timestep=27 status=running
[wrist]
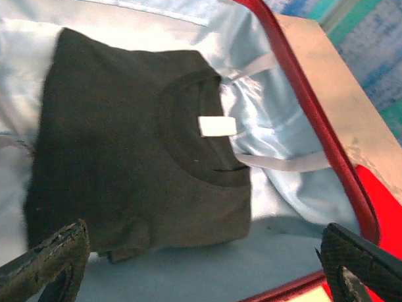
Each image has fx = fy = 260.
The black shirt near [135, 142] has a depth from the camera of 289 mm.
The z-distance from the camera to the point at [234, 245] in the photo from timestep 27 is 305 mm.
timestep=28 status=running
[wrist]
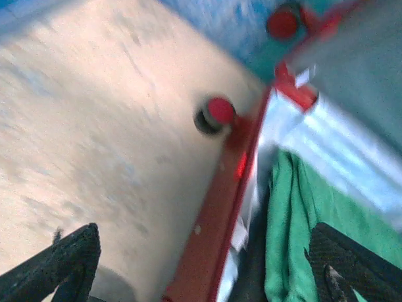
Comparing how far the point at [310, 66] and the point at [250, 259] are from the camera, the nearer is the point at [250, 259].
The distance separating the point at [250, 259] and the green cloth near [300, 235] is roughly 67 mm.
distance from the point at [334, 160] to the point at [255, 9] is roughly 335 mm
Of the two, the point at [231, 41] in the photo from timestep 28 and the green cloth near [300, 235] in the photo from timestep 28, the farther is the point at [231, 41] in the photo from timestep 28.
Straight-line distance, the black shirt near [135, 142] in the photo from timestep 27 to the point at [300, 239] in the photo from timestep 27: 235 mm.
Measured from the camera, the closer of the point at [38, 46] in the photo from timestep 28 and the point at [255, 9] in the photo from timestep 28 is the point at [38, 46] in the photo from timestep 28.
